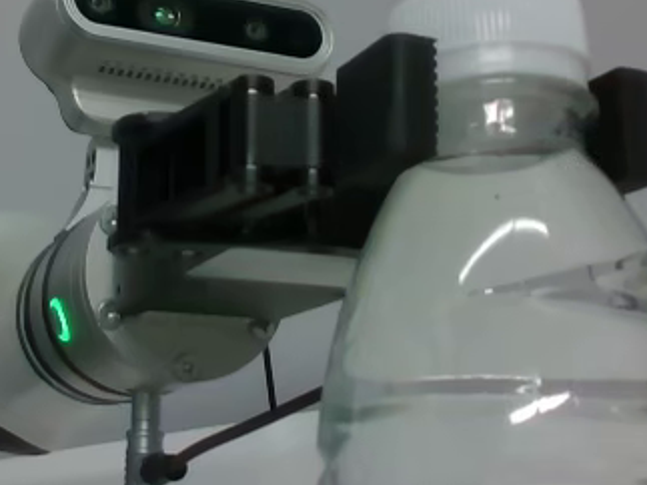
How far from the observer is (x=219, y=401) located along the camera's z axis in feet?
2.660

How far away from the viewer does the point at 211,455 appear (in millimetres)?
737

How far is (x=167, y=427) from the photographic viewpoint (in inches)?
31.49

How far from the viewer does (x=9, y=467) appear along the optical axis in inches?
29.24

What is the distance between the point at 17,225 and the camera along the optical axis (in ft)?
1.289

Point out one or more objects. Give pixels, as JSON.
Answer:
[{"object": "bottle", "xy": [517, 385]}]

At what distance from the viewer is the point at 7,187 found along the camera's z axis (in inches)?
28.22

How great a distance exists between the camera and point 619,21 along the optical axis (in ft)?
2.484
